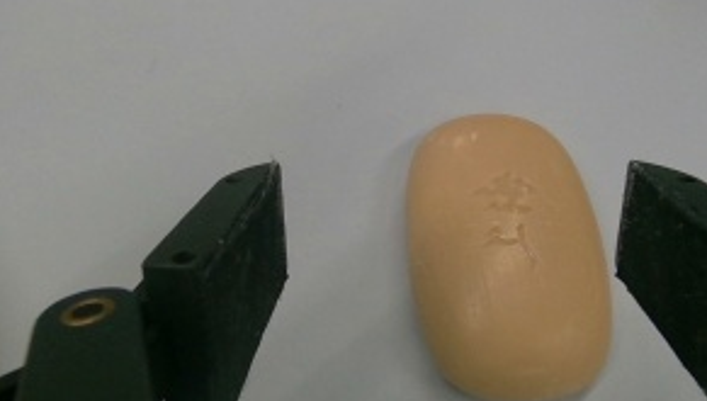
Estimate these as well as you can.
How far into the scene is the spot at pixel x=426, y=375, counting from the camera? 15.5 cm
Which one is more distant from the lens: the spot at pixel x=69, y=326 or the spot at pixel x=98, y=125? the spot at pixel x=98, y=125
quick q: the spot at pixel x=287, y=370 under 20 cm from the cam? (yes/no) yes
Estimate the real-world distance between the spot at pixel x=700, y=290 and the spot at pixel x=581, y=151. 12.5 cm
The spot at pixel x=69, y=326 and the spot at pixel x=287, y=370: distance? 9.9 cm
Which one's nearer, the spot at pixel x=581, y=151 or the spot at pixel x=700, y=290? the spot at pixel x=700, y=290
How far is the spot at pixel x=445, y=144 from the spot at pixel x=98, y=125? 13.4 cm
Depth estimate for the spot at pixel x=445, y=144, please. 16.8 cm
